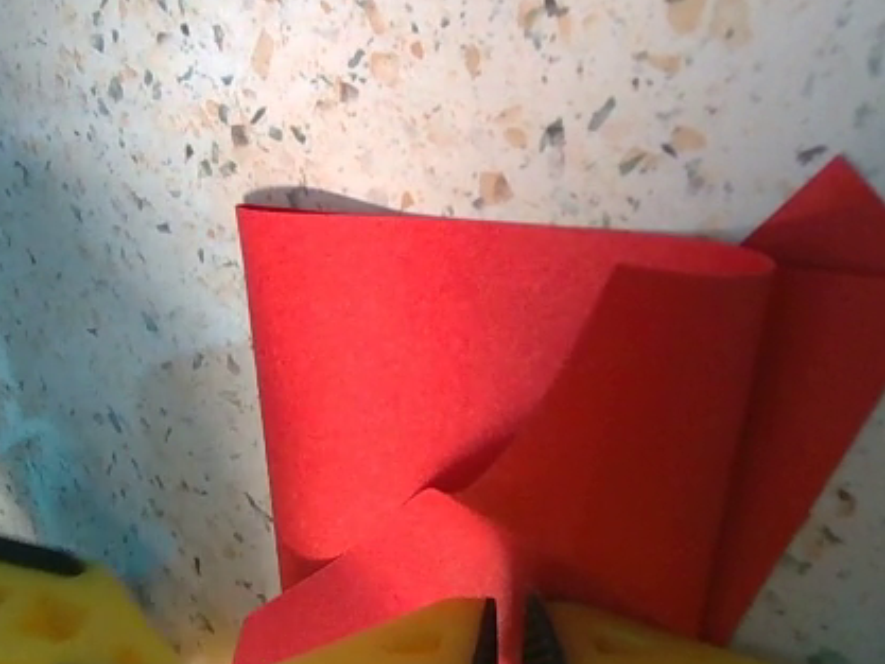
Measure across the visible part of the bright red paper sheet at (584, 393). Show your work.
True size ≈ 3.8 cm
Endpoints: (571, 229), (601, 606)
Size in pixels = sqrt((601 - 571)^2 + (606 - 229)^2) = 378 px
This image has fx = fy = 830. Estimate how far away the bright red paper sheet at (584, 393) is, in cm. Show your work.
Distance = focal length * true size / size in pixels = 830 * 3.8 / 378 = 8.3 cm
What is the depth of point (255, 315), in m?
0.107
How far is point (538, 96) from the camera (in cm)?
7.6
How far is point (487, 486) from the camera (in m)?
0.088
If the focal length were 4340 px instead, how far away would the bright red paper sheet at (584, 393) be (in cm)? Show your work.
Distance = focal length * true size / size in pixels = 4340 * 3.8 / 378 = 43.6 cm
